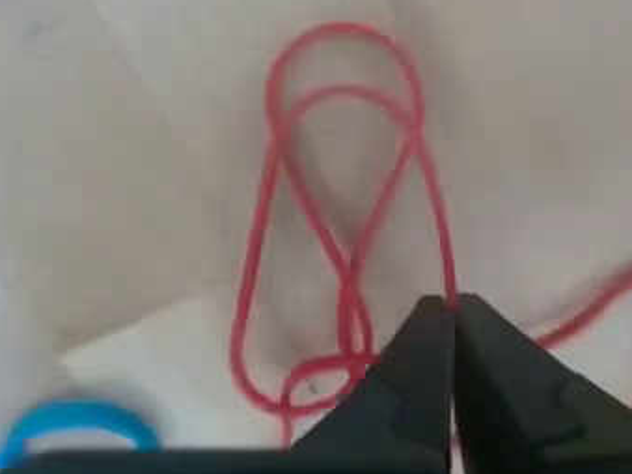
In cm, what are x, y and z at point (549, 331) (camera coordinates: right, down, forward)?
(5.0, 2.0, 12.6)

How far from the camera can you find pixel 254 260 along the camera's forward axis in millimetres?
123

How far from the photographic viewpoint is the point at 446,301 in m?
0.103

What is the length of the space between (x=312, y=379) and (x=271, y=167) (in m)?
0.048

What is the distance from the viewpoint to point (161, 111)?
0.368 ft

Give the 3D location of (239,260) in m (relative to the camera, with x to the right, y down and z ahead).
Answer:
(-0.015, 0.005, 0.123)

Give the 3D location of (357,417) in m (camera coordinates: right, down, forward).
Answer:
(0.004, 0.019, 0.064)

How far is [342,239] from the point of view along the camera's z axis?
0.120 m

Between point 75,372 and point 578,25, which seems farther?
point 75,372

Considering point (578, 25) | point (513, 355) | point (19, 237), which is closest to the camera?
point (513, 355)

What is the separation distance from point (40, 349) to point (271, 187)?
61 mm

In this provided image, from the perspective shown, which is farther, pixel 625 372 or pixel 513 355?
pixel 625 372

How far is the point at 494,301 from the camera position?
0.408 ft

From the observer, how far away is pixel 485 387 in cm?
7.5

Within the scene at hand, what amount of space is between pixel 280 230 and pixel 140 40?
0.042m

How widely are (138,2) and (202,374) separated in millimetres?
75

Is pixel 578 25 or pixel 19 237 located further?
pixel 19 237

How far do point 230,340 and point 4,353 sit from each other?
1.86 inches

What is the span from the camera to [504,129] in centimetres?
11.0

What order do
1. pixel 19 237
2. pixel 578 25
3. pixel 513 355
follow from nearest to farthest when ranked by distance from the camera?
pixel 513 355 < pixel 578 25 < pixel 19 237

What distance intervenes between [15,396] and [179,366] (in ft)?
0.121

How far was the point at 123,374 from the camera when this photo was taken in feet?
0.441

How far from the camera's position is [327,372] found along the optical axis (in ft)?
0.434
